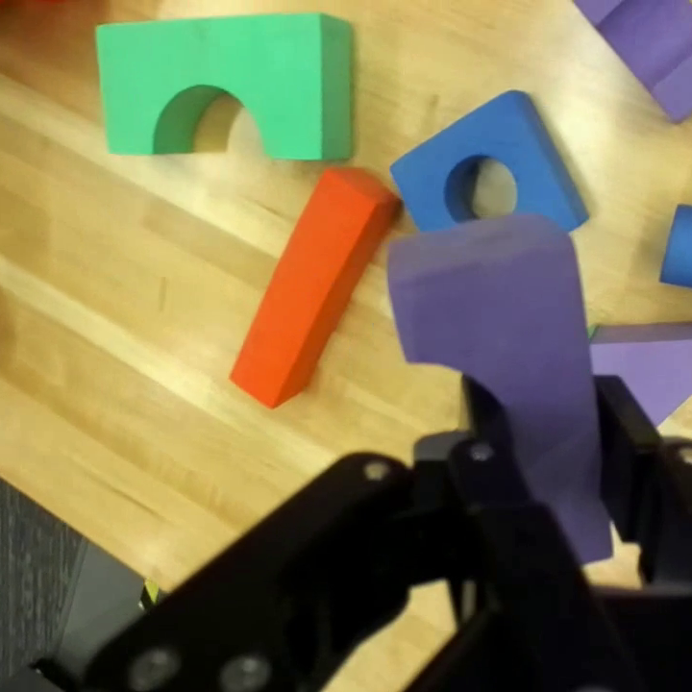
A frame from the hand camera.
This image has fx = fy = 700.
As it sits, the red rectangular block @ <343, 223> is 3.7 cm tall.
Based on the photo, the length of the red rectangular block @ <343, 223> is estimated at 15.5 cm.
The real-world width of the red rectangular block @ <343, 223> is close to 4.8 cm.
